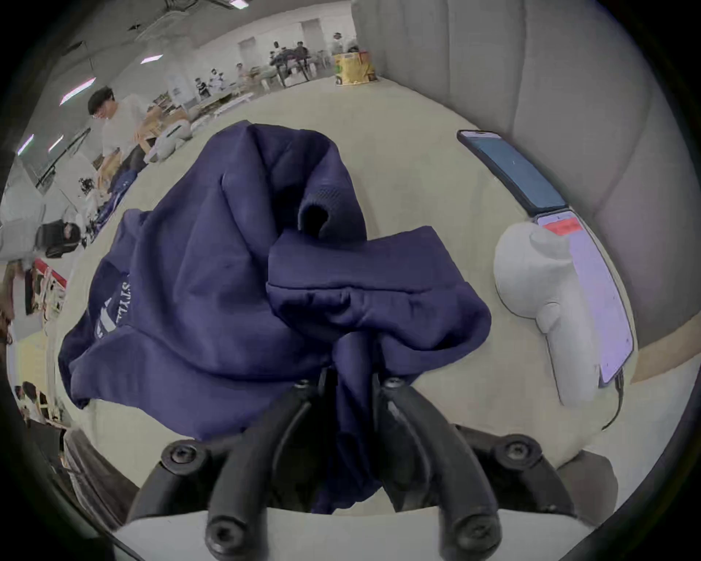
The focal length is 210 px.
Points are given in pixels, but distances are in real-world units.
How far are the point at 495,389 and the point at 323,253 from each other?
0.128 m

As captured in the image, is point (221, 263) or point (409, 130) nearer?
point (221, 263)

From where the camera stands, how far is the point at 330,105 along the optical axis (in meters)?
0.321

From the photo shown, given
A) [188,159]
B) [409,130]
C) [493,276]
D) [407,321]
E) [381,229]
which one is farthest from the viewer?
[188,159]

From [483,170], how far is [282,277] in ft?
0.744

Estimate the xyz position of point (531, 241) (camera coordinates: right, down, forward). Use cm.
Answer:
(11.1, -2.4, 9.5)

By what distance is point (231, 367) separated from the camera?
9.5 centimetres

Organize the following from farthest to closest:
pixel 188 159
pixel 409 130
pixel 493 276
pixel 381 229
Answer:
pixel 188 159, pixel 409 130, pixel 381 229, pixel 493 276

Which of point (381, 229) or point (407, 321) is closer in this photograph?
point (407, 321)

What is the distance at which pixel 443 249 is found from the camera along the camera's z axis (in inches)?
4.84

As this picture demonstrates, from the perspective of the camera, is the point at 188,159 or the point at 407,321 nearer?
the point at 407,321

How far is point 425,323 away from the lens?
99 millimetres

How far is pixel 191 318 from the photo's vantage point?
105mm

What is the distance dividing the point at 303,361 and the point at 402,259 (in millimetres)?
79

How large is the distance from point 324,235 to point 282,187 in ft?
0.181

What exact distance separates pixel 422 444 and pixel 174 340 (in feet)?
0.486

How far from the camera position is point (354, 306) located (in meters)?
0.101

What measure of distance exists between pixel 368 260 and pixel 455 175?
14.5 centimetres

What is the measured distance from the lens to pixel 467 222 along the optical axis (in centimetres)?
14.5

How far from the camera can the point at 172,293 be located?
0.119 metres

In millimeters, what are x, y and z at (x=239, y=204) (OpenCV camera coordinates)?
(-78, -54, 126)

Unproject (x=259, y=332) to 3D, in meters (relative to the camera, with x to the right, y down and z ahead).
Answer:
(-0.049, 0.027, 0.102)

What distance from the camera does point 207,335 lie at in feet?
0.325
